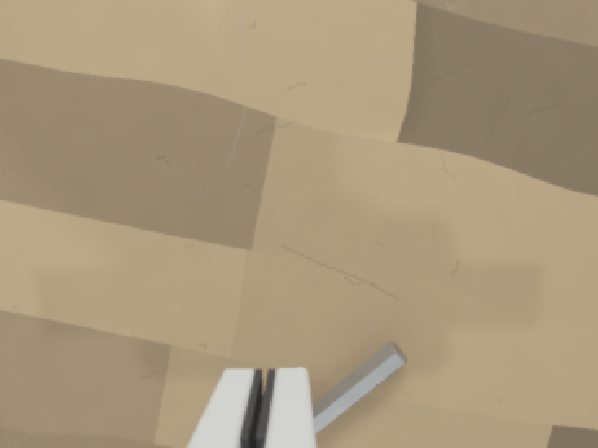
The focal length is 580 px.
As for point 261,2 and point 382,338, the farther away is point 382,338.
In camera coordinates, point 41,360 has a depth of 18.6 cm.
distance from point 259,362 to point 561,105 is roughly 11.7 cm
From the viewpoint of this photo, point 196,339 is 18.2 cm away.
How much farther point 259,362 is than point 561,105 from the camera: 2.4 cm.
